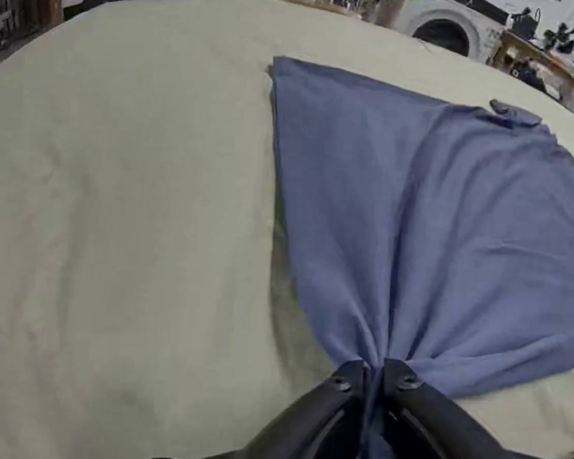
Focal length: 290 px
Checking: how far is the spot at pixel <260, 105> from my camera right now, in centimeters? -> 31.0 cm
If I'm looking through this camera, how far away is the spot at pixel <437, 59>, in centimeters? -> 66.9 cm
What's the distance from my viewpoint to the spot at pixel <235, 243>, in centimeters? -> 19.9 cm
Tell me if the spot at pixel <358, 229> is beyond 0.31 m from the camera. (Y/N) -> N
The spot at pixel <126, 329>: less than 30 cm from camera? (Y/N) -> Y
